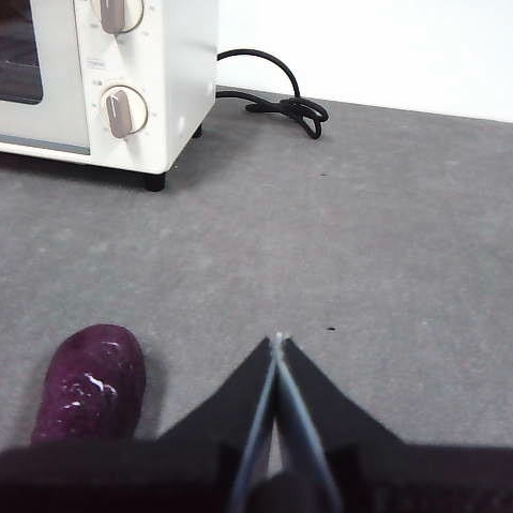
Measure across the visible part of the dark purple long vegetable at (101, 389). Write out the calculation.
True size ~ 4.3 cm
Edges: (45, 378), (142, 397)
Apparent size = sqrt((142 - 45)**2 + (397 - 378)**2) = 99 px
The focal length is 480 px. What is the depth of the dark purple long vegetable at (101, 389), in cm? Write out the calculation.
Distance = focal length * true size / apparent size = 480 * 4.3 / 99 = 20.8 cm
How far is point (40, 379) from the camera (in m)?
0.255
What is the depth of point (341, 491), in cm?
6.5
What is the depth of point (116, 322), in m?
0.296
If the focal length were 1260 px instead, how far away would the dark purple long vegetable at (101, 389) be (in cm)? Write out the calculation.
Distance = focal length * true size / apparent size = 1260 * 4.3 / 99 = 54.7 cm
